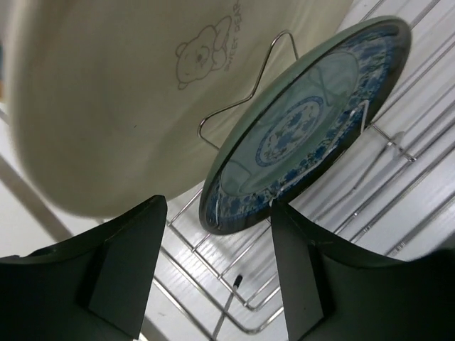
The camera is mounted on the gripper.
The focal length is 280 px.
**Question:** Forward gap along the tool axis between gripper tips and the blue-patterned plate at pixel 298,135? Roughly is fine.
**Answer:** 50 millimetres forward.

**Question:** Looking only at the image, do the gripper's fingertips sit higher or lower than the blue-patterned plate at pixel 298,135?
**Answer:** Lower.

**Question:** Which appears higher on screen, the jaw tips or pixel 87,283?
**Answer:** The jaw tips.

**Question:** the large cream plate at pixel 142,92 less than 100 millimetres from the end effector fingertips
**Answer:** yes

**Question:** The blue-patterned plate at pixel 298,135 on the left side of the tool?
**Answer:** no

